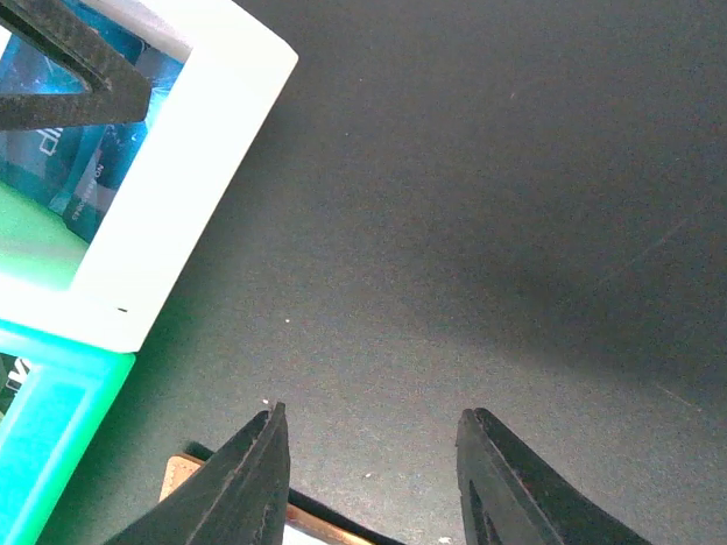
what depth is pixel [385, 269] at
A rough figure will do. I'd estimate 16 cm.
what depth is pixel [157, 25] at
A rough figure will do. I'd estimate 15 cm.
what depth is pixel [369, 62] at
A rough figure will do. I'd estimate 17 cm.
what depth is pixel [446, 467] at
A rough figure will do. I'd estimate 15 cm.
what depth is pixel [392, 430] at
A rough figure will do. I'd estimate 16 cm.
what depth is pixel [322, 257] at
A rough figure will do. I'd estimate 17 cm.
